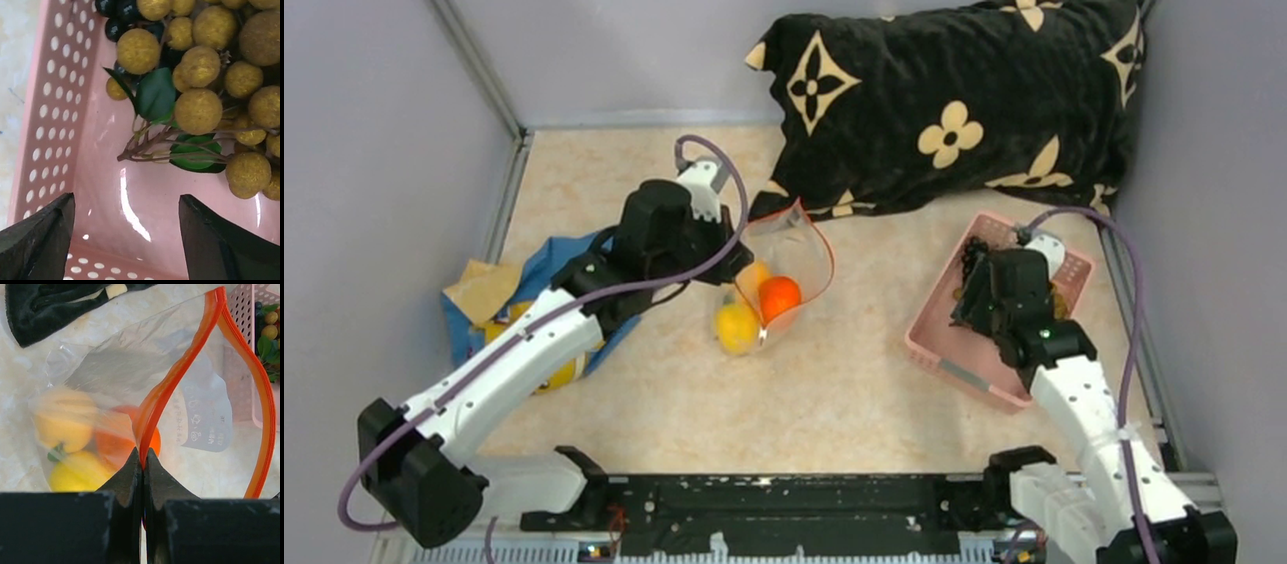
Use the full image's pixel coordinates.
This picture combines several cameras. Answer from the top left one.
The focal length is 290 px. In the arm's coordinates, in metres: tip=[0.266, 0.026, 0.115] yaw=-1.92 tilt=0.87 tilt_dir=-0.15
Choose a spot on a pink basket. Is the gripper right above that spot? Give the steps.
Pink basket: at (58, 109)
Going straight down, the gripper lands at: (154, 182)
Offset right in the picture: about -0.063 m
Offset up in the picture: about 0.056 m
Picture right, in the arm's axes = (cos(yaw), sin(yaw)) = (cos(-1.92), sin(-1.92)) = (-0.342, -0.940)
Picture up, in the arm's axes = (-sin(yaw), cos(yaw)) = (0.940, -0.342)
Move = offset right * picture right + offset up * picture up = -0.063 * (-0.342, -0.940) + 0.056 * (0.940, -0.342) = (0.074, 0.040) m
Target = tip + move = (0.266, 0.026) + (0.074, 0.040) = (0.340, 0.066) m
Distance to move = sqrt(0.074^2 + 0.040^2) = 0.084 m
Lined up (within 0.02 m)? 0.084 >= 0.02, so no
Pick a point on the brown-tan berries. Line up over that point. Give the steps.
Brown-tan berries: at (251, 87)
Going straight down, the gripper lands at: (154, 182)
Offset right in the picture: about 0.064 m
Offset up in the picture: about 0.062 m
Picture right, in the arm's axes = (cos(yaw), sin(yaw)) = (cos(-1.92), sin(-1.92)) = (-0.342, -0.940)
Picture up, in the arm's axes = (-sin(yaw), cos(yaw)) = (0.940, -0.342)
Move = offset right * picture right + offset up * picture up = 0.064 * (-0.342, -0.940) + 0.062 * (0.940, -0.342) = (0.036, -0.081) m
Target = tip + move = (0.266, 0.026) + (0.036, -0.081) = (0.302, -0.055) m
Distance to move = sqrt(0.036^2 + (-0.081)^2) = 0.089 m
Lined up already (within 0.02 m)? 0.089 >= 0.02, so no
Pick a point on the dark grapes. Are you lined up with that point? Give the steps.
Dark grapes: at (120, 7)
Going straight down, the gripper lands at: (154, 182)
Offset right in the picture: about -0.018 m
Offset up in the picture: about 0.126 m
Picture right, in the arm's axes = (cos(yaw), sin(yaw)) = (cos(-1.92), sin(-1.92)) = (-0.342, -0.940)
Picture up, in the arm's axes = (-sin(yaw), cos(yaw)) = (0.940, -0.342)
Move = offset right * picture right + offset up * picture up = -0.018 * (-0.342, -0.940) + 0.126 * (0.940, -0.342) = (0.125, -0.026) m
Target = tip + move = (0.266, 0.026) + (0.125, -0.026) = (0.391, 0.000) m
Distance to move = sqrt(0.125^2 + (-0.026)^2) = 0.128 m
Lined up (within 0.02 m)? 0.128 >= 0.02, so no
